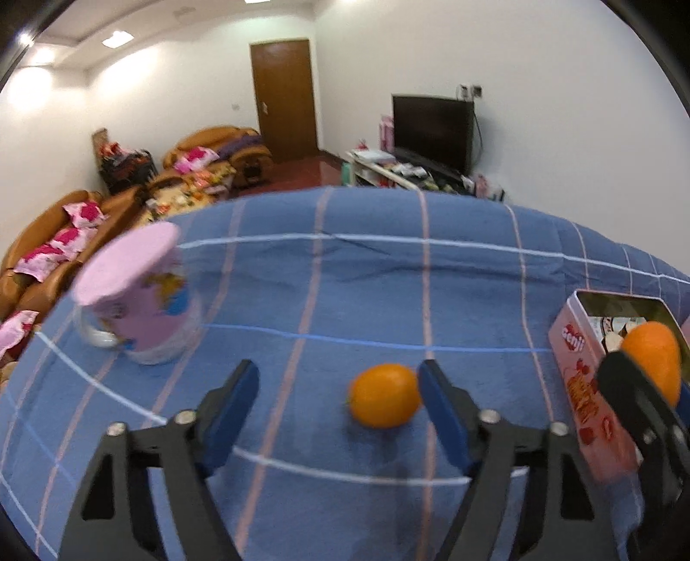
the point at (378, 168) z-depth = 1673 mm.
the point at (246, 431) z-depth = 136 mm.
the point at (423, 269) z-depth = 207 mm.
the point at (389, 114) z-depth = 1922 mm.
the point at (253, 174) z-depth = 2754 mm.
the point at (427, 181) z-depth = 1360 mm.
